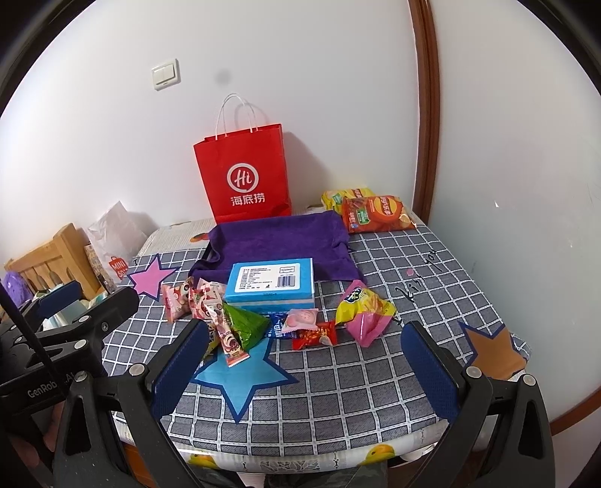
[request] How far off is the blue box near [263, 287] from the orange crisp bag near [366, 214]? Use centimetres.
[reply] About 33.7 cm.
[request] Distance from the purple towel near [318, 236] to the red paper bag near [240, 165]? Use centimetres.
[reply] I'd say 27.1 cm.
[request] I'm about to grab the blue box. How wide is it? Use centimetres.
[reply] 9.6 cm wide.
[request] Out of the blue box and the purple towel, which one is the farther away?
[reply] That's the purple towel.
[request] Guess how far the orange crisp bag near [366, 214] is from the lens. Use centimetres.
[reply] Roughly 57.7 cm from the viewpoint.
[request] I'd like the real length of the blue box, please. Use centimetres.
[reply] Estimated 15.5 cm.
